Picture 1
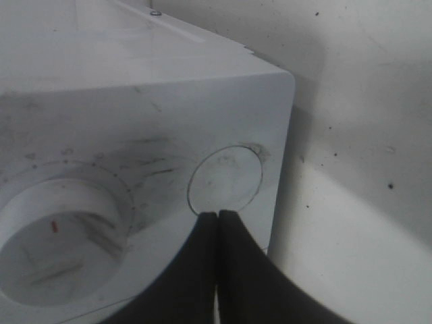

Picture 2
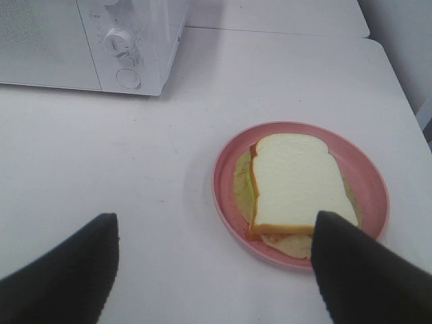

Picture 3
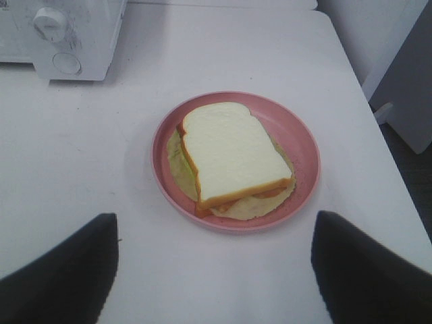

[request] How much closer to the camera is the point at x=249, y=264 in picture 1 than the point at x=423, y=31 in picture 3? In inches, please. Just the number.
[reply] 39.4
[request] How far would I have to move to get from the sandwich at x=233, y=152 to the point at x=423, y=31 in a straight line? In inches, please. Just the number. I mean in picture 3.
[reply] 40.2
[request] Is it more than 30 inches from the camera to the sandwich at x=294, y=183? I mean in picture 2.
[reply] no
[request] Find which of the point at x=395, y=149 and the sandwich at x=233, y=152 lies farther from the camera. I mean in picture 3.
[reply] point at x=395, y=149
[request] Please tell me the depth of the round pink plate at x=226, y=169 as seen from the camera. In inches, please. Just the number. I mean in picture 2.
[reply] 17.0
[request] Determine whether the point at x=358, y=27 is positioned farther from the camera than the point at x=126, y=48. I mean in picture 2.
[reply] yes
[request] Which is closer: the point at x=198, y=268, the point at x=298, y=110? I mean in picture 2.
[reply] point at x=198, y=268
